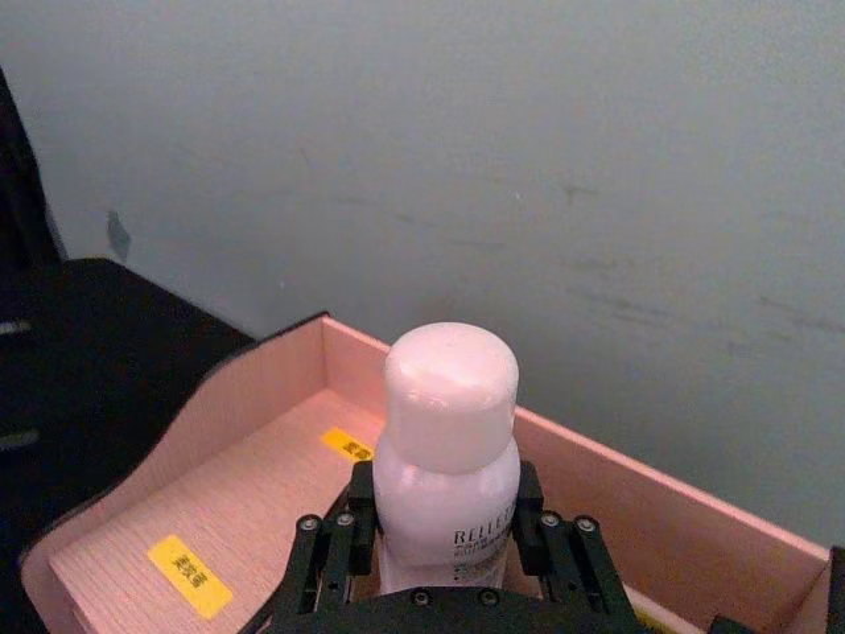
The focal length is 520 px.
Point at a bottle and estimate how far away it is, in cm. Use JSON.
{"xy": [446, 456], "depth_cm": 12.6}
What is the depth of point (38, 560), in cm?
23.2
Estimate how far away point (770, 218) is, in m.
0.239
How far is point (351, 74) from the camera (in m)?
0.355
